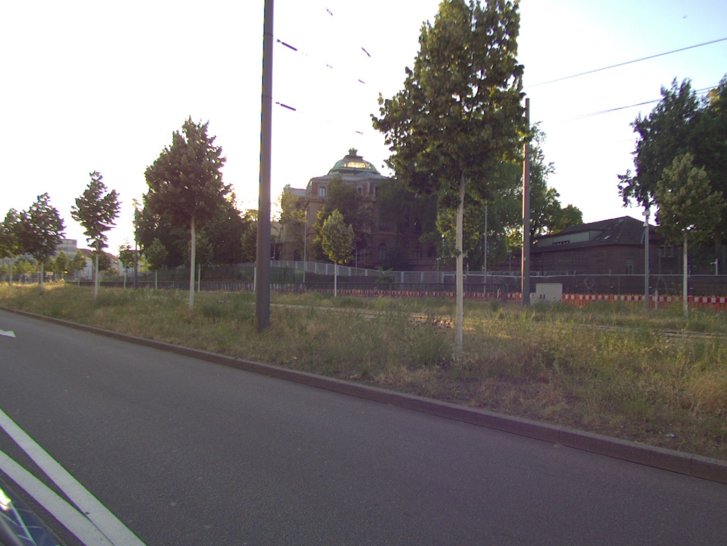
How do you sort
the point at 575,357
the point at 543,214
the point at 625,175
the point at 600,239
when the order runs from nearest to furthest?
the point at 575,357 < the point at 625,175 < the point at 600,239 < the point at 543,214

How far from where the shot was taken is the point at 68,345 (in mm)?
11240

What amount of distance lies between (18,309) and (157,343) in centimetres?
1582

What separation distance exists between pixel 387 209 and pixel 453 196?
6784cm

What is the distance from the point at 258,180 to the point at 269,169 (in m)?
0.43

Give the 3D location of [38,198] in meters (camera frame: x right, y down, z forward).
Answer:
(-19.14, -4.27, 29.10)

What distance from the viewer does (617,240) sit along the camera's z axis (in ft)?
182

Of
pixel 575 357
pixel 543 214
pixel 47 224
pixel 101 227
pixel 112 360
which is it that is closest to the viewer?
pixel 575 357

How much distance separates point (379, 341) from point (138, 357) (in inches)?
184

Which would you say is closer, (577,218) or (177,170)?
(177,170)

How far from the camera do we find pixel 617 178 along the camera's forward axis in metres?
40.9

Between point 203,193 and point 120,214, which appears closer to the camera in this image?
point 203,193

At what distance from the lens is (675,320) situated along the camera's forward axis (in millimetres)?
15533

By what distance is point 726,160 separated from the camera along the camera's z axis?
97.3 feet

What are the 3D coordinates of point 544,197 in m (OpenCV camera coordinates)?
(30.08, -12.16, 77.35)

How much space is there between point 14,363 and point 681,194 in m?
19.9

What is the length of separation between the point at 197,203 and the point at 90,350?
18.1ft

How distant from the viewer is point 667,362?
7.35 metres

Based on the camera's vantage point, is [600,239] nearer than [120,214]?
No

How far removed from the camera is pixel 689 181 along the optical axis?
16.5 meters

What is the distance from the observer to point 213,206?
1438 cm

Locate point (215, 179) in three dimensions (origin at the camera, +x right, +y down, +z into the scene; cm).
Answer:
(-431, -265, 1417)

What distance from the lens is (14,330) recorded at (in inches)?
577
